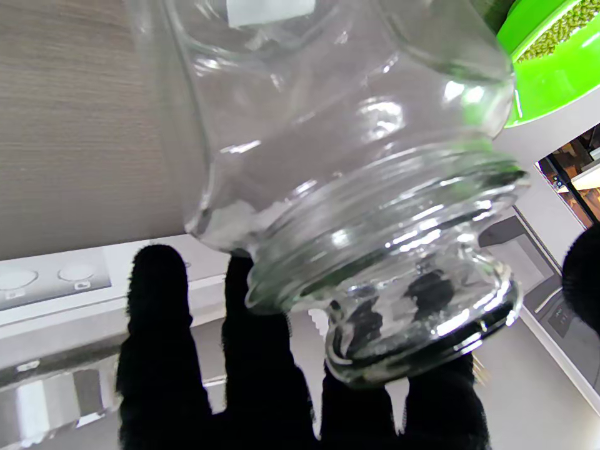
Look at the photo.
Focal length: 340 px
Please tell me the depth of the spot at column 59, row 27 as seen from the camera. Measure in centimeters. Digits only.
15.2
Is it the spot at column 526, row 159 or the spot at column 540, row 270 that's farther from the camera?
spot at column 540, row 270
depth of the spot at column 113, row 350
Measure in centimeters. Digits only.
30.0
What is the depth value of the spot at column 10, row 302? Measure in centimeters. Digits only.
29.6
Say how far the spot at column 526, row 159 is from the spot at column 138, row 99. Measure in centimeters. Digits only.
73.8
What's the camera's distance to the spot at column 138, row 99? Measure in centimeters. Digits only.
20.0
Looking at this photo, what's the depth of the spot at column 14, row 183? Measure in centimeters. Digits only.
22.6
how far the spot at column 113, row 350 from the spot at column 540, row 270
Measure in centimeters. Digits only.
93.0
